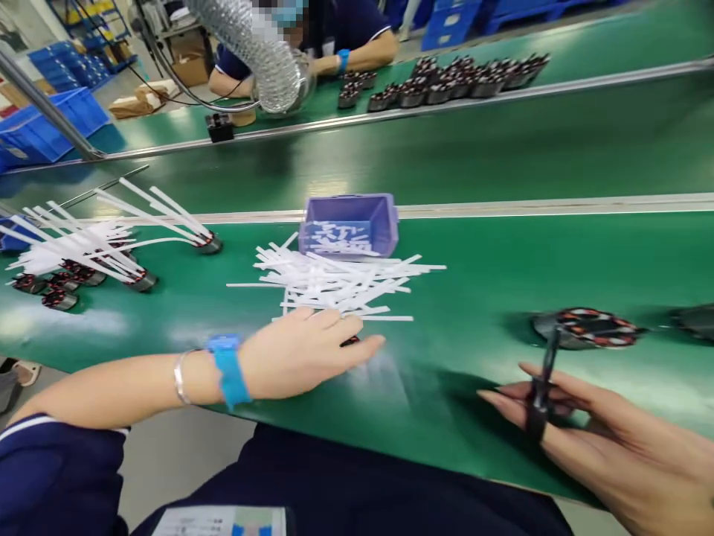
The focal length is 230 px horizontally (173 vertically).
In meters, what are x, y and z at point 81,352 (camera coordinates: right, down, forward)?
(-0.423, 0.197, 0.237)

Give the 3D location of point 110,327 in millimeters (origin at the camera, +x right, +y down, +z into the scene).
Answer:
(-389, 143, 268)

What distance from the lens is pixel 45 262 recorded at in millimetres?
262

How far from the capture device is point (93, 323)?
255 mm

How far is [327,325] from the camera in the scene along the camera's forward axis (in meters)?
0.23

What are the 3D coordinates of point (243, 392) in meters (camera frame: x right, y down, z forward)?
(-0.078, 0.128, 0.166)

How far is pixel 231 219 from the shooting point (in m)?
0.40

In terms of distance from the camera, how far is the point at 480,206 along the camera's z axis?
0.52 metres

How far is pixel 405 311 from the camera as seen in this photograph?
369 mm

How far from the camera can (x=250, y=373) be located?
17.9cm

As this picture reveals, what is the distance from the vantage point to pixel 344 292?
355 millimetres

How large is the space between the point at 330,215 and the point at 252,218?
5.48 inches

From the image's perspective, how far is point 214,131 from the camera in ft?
1.90

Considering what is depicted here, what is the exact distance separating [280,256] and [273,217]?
125 millimetres
